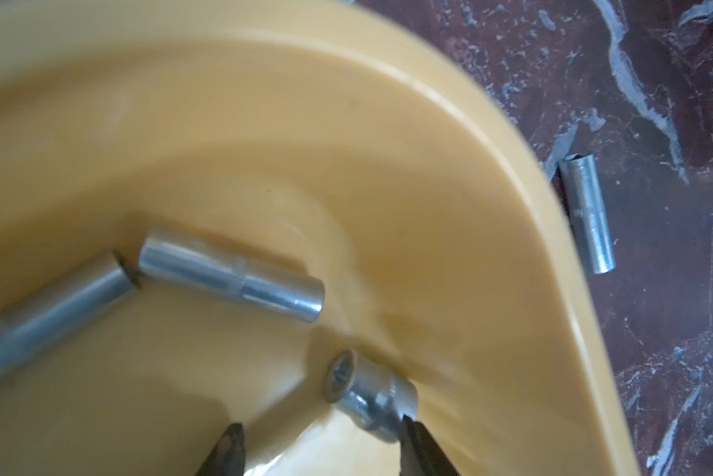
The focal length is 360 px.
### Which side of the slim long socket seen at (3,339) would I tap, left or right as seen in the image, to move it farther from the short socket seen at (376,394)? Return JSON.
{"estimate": "right"}

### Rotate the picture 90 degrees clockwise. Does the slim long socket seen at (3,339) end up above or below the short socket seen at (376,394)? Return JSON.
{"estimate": "above"}

